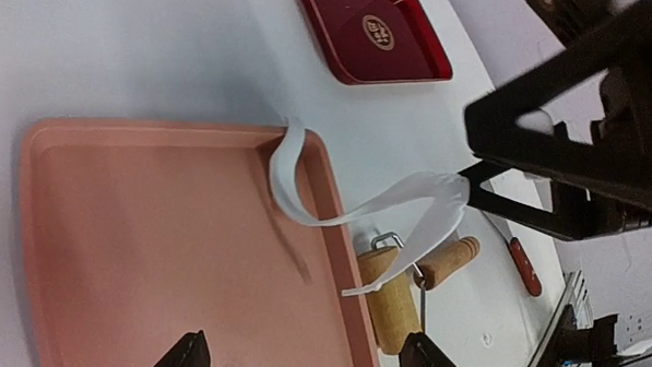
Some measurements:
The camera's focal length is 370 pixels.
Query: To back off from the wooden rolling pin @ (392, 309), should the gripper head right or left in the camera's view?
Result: left
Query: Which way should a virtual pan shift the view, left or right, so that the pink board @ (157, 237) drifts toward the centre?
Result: left
